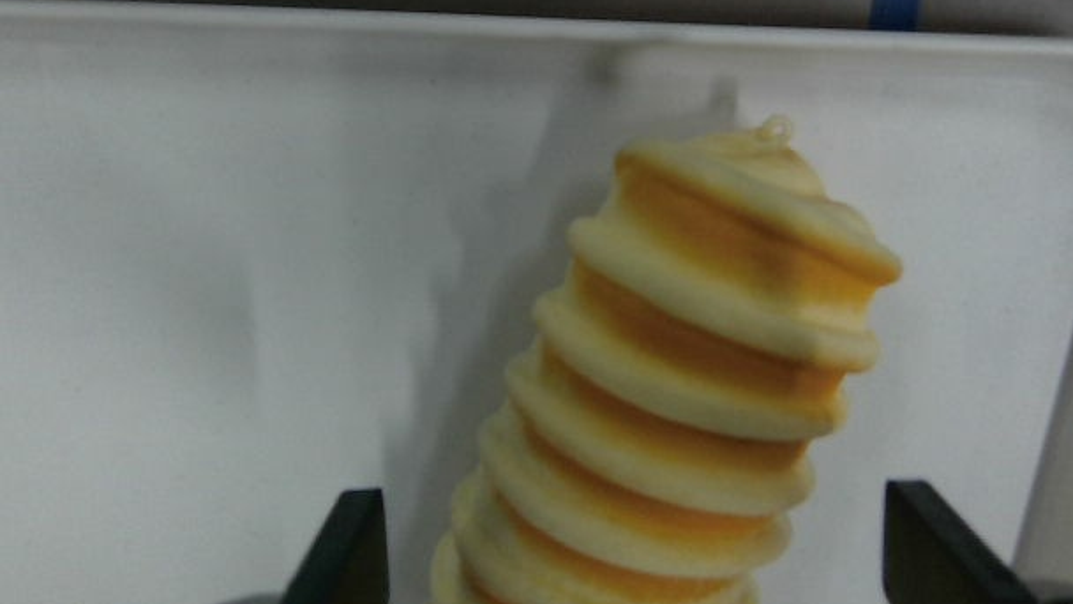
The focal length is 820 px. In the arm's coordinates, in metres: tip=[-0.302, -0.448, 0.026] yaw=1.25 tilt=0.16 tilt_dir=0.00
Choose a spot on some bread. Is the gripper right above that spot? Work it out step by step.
Bread: pixel (689, 401)
Going straight down, the gripper lands at: (628, 502)
Error right in the image ≈ 0.009 m
Error up in the image ≈ 0.028 m
Image right, in the arm's axes = (cos(yaw), sin(yaw)) = (cos(1.25), sin(1.25)) = (0.315, 0.949)
Image up, in the arm's axes = (-sin(yaw), cos(yaw)) = (-0.949, 0.315)
Move = error right × image right + error up × image up = 0.009 × (0.315, 0.949) + 0.028 × (-0.949, 0.315) = (-0.024, 0.017) m
Goal = tip + move = (-0.302, -0.448) + (-0.024, 0.017) = (-0.326, -0.431) m
Distance to move = √((-0.024)² + 0.017²) = 0.029 m
Lined up (within 0.02 m)? 0.029 ≥ 0.02, so no
